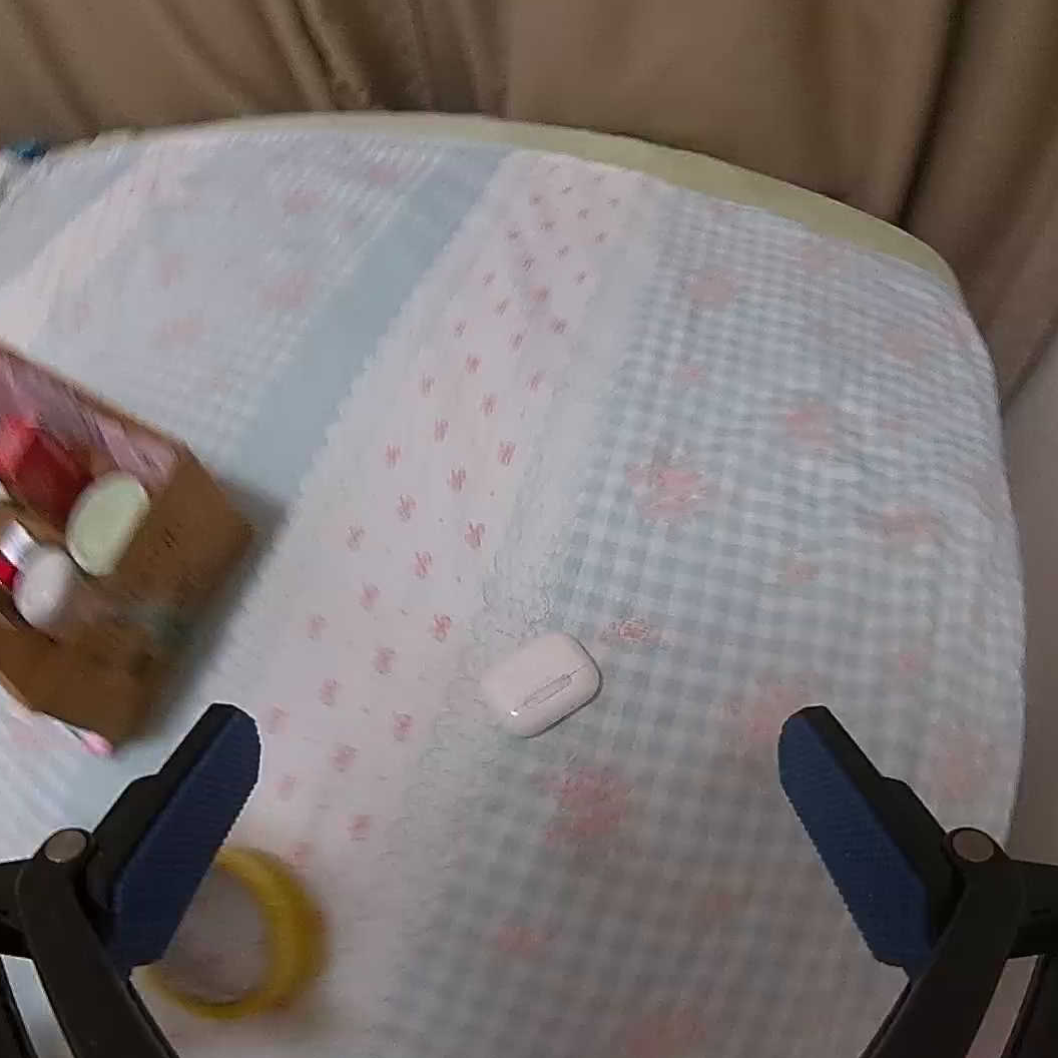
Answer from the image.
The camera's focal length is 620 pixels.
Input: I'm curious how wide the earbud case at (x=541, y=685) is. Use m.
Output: Close to 0.055 metres.
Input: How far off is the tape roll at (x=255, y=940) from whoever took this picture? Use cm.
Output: Maybe 22.7 centimetres.
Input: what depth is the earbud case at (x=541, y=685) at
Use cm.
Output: Roughly 30.6 centimetres from the viewpoint.
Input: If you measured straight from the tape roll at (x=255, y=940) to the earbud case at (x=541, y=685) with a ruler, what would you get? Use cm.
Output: That's roughly 19.8 centimetres.
